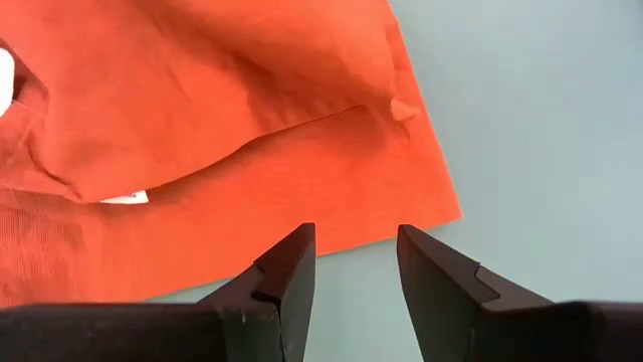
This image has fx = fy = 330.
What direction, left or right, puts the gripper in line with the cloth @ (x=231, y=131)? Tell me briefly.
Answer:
Left, I think.
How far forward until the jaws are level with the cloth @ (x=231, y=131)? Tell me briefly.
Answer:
0.081 m or so.
